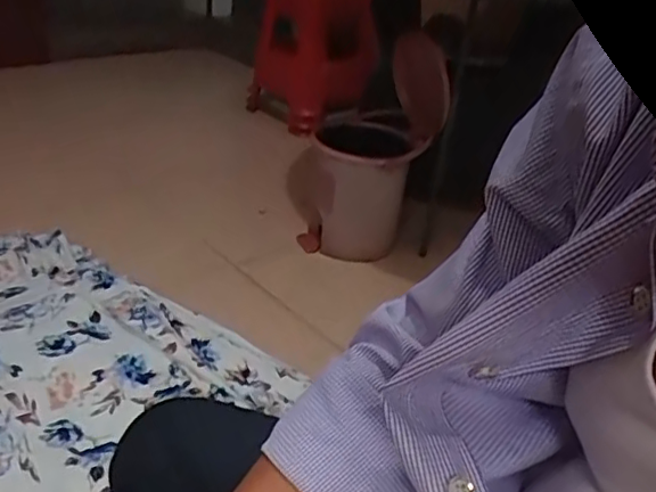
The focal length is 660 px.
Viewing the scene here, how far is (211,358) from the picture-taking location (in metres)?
1.144

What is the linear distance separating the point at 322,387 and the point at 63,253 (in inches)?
44.24

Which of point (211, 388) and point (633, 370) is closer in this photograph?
point (633, 370)

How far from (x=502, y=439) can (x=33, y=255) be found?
3.896 ft

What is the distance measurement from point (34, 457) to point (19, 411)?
0.310 feet

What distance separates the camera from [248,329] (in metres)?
1.693

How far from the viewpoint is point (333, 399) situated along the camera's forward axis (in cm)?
38.4

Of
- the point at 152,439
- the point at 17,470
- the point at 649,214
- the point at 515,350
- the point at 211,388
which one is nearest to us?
the point at 649,214

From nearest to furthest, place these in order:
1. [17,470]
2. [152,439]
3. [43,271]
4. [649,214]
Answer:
[649,214] < [152,439] < [17,470] < [43,271]

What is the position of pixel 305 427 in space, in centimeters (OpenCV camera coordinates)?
(-1.3, 10.6, 38.6)

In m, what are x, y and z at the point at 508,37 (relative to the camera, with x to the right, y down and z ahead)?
(0.427, -0.495, 1.562)

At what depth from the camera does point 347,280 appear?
61.44 inches

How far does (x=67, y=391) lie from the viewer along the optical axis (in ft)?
3.515

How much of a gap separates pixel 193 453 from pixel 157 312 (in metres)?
0.647

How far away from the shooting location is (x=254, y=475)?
370 millimetres

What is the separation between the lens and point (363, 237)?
62.54 inches

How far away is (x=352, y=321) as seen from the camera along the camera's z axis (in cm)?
155.0

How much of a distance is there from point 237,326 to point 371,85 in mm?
673

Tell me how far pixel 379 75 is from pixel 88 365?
0.877 metres

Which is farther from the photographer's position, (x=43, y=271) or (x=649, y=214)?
(x=43, y=271)

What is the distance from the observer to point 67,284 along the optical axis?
122.8cm

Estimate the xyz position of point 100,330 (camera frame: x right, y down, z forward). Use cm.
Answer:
(-40.3, 15.1, 117.1)

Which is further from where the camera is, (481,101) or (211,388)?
(481,101)
